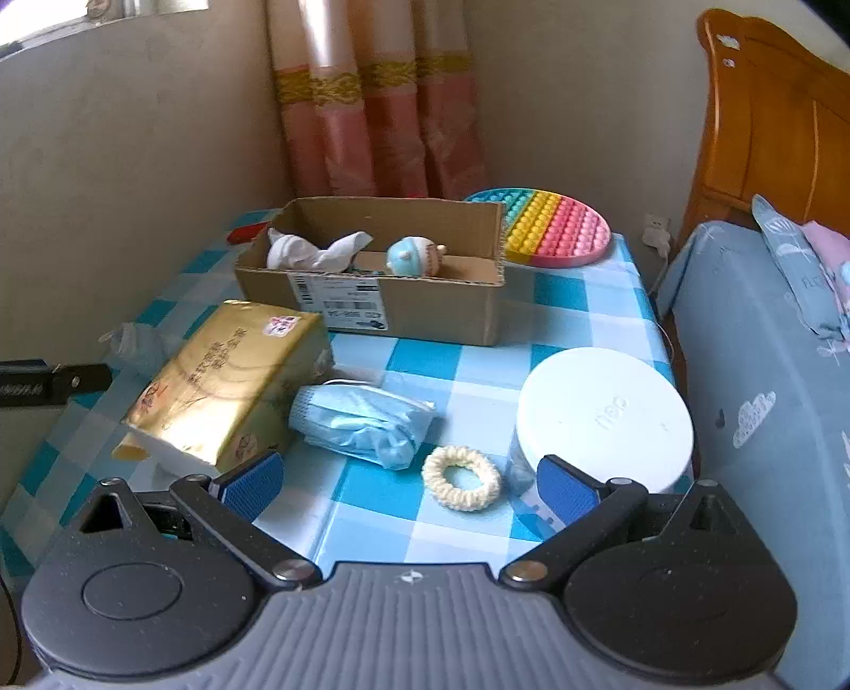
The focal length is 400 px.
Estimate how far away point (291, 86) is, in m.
0.513
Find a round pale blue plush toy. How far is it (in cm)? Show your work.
Pixel: (417, 257)
Edge pixels: (387, 254), (441, 258)
Size in the image = √((441 - 387)² + (258 - 254)²) = 54 px
Physical size ≈ 4.9 cm
Depth = focal length × physical size / size in the image = 400 × 4.9 / 54 = 36.3 cm
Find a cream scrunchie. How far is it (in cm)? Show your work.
Pixel: (461, 499)
Edge pixels: (422, 468), (500, 488)
Size in the image = √((500 - 422)² + (488 - 468)²) = 81 px
Physical size ≈ 4.7 cm
Depth = focal length × physical size / size in the image = 400 × 4.7 / 81 = 23.2 cm
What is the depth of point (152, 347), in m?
0.311
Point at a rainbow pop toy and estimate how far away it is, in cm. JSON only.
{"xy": [553, 231], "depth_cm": 42.6}
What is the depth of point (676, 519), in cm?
6.5
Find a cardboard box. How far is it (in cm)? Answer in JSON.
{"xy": [452, 305], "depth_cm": 28.8}
